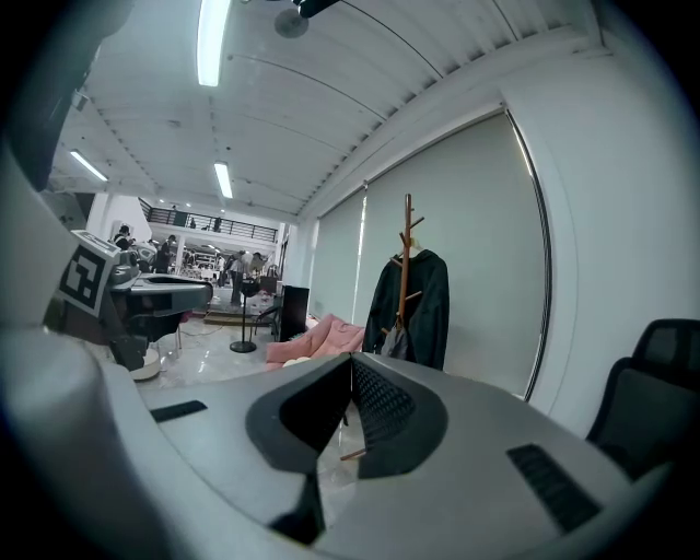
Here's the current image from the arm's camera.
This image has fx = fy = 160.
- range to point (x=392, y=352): 74.9 centimetres.
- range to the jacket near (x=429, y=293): 67.3 centimetres.
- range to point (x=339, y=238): 272.9 centimetres.
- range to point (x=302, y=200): 376.6 centimetres.
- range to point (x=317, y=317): 302.1 centimetres.
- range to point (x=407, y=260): 86.5 centimetres.
